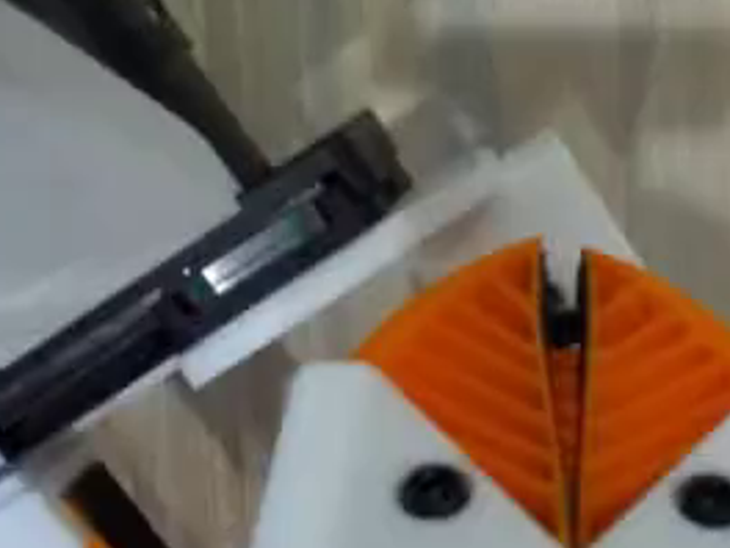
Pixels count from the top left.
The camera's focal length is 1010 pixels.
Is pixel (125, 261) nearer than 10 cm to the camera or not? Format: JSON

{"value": false}

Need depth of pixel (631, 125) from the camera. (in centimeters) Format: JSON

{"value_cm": 37.1}

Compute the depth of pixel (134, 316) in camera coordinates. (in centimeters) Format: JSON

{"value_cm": 20.3}

